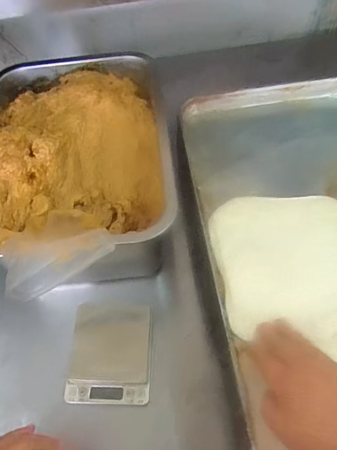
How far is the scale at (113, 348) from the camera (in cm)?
49.5
